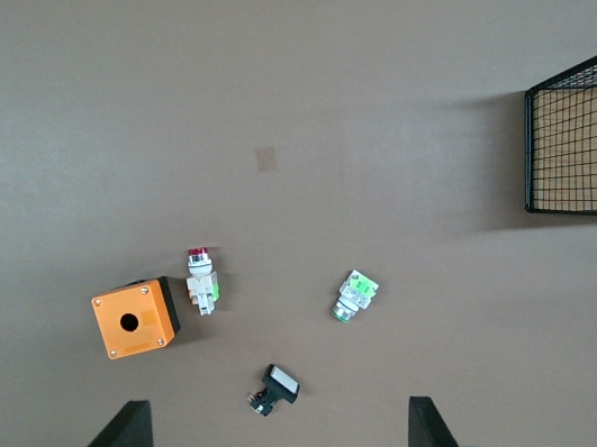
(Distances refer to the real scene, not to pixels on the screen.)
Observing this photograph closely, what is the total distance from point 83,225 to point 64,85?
6.91 inches

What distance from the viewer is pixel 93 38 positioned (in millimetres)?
554

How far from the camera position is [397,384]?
58.0cm

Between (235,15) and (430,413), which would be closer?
(430,413)

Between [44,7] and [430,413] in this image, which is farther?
[44,7]

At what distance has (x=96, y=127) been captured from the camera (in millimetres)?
561

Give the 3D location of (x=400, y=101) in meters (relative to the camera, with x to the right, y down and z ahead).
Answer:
(0.130, -0.155, 0.558)

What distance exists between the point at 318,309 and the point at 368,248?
104 millimetres

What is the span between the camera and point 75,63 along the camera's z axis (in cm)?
55.6

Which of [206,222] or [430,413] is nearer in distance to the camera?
[430,413]

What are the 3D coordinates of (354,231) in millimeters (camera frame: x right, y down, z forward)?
(73, 11, 568)

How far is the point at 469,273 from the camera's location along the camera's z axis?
1.874ft

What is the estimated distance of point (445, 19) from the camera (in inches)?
21.74

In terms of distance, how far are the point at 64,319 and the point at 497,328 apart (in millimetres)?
580

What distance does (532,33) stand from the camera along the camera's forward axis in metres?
0.553

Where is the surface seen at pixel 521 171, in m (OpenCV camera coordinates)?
(0.291, -0.068, 0.563)

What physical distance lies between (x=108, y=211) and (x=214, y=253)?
14.5 centimetres

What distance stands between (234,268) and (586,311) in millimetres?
480

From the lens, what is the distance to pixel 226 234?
0.569 meters

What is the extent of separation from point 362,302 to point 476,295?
6.28 inches

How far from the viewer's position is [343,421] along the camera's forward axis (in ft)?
1.915
